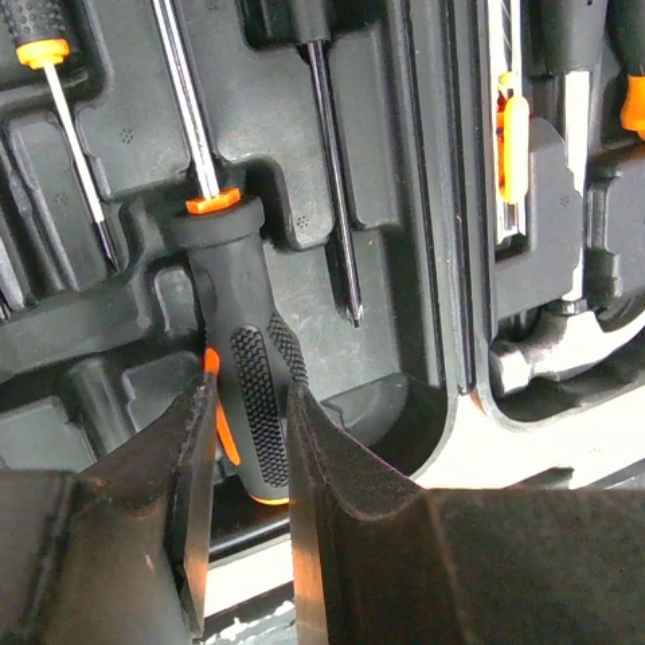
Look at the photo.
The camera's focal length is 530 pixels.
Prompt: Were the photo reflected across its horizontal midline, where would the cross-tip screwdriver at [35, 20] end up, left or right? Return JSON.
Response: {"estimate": "left"}

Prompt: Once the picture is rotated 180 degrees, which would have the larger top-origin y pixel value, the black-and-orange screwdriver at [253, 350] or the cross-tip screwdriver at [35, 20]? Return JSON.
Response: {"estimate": "the cross-tip screwdriver"}

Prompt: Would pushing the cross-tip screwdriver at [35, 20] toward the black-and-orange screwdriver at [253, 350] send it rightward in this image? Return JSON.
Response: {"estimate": "yes"}

